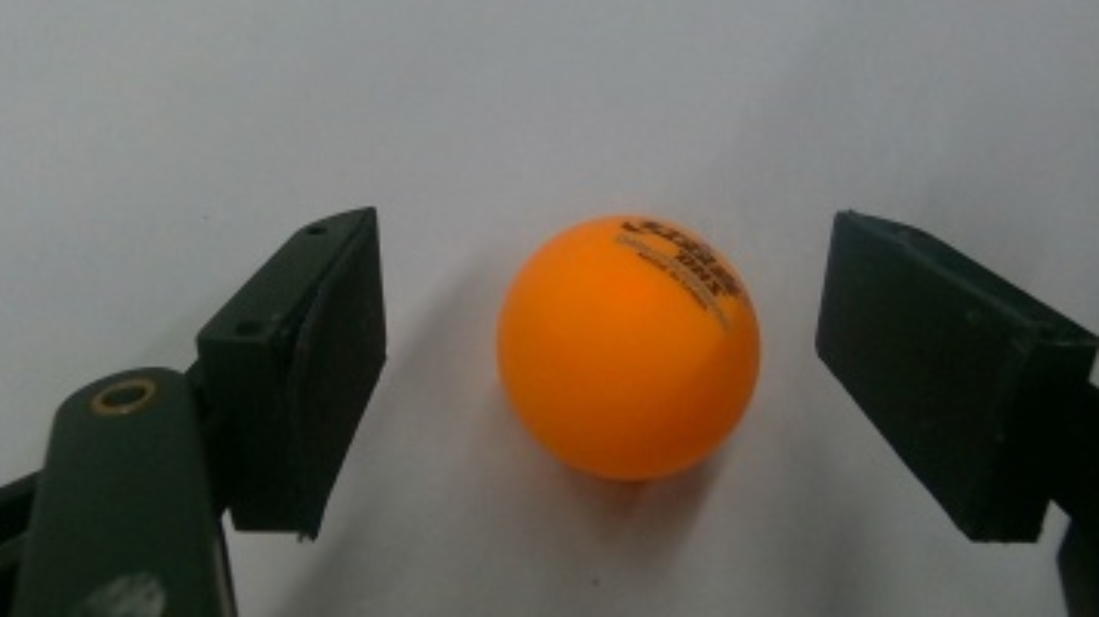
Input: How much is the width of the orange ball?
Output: around 37 millimetres
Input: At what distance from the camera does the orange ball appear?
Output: around 87 millimetres
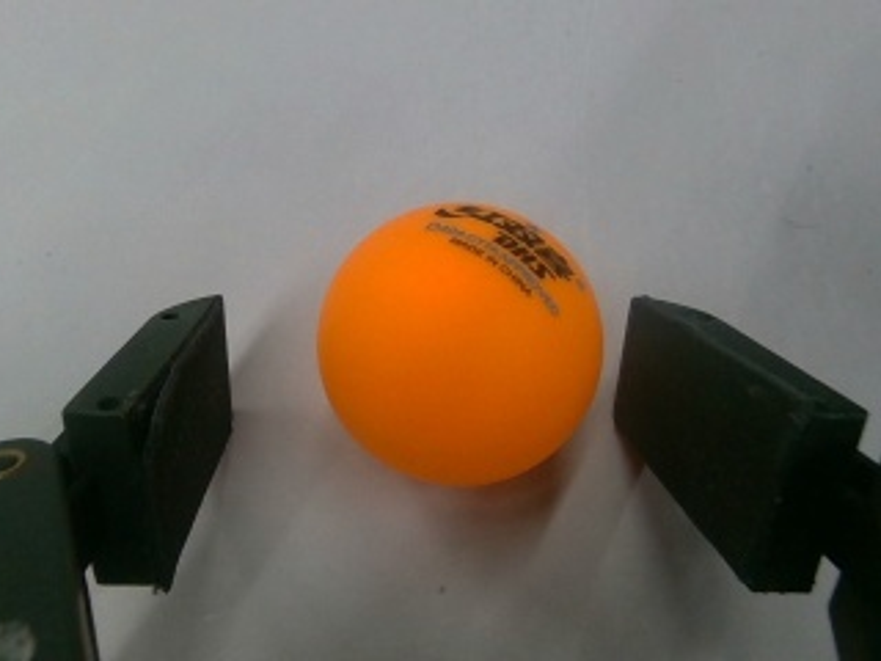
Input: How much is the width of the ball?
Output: around 37 millimetres
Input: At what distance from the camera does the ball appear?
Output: around 69 millimetres
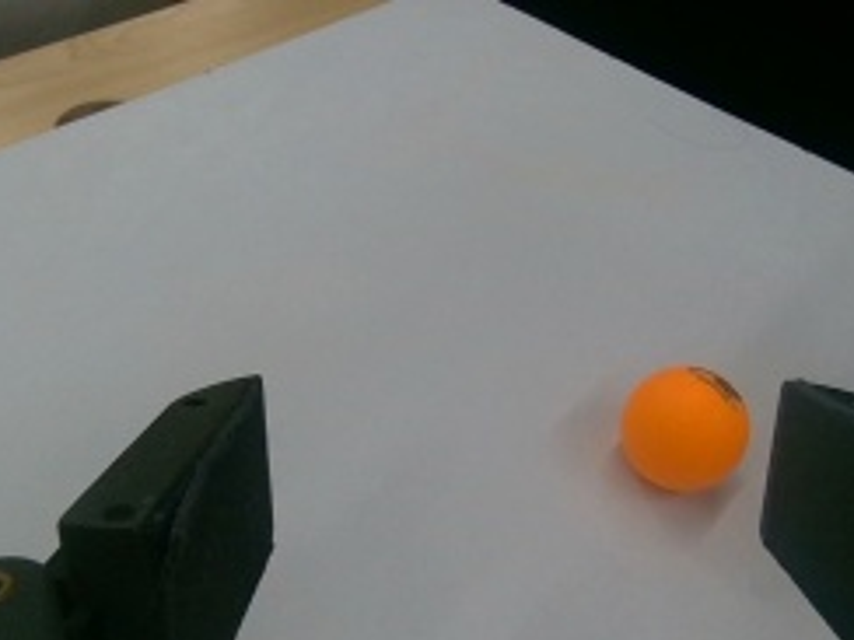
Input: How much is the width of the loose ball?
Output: around 39 millimetres
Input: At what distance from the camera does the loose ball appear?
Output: around 229 millimetres
